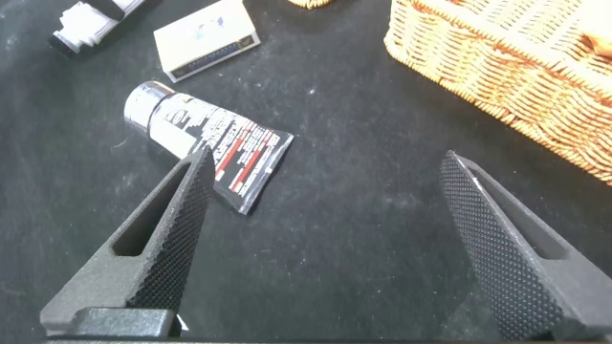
**Question:** Estimate the distance from the camera to the point at (342,69).
a. 177 mm b. 112 mm c. 448 mm d. 282 mm
**Answer:** d. 282 mm

**Question:** Between the point at (490,36) and the point at (404,118), how far is it?
a. 45 mm b. 80 mm
**Answer:** b. 80 mm

**Question:** Is the point at (264,41) less than 190 mm away from where the picture was taken?
a. No b. Yes
**Answer:** a. No

